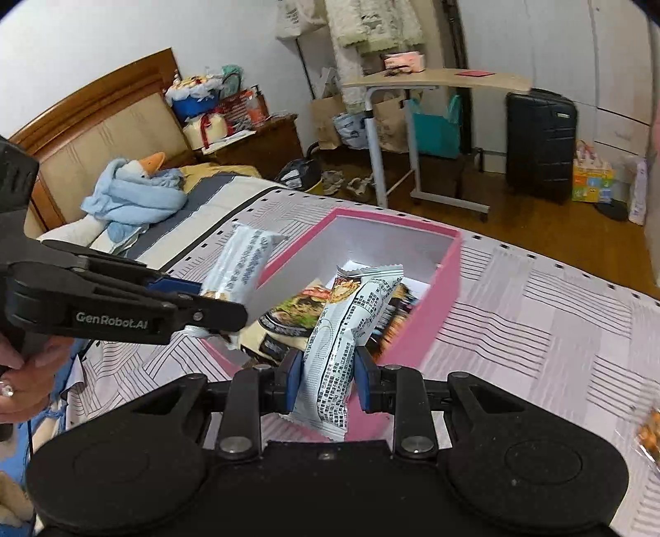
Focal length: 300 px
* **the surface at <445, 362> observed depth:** 34.9 centimeters
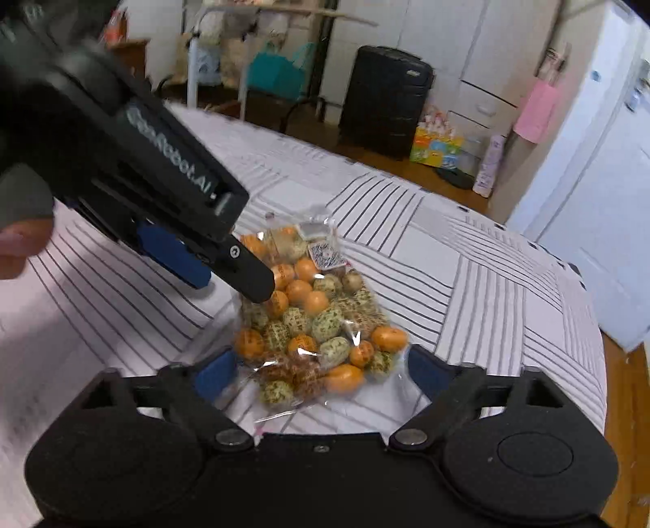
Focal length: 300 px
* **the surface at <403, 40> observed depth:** 109.2 centimeters
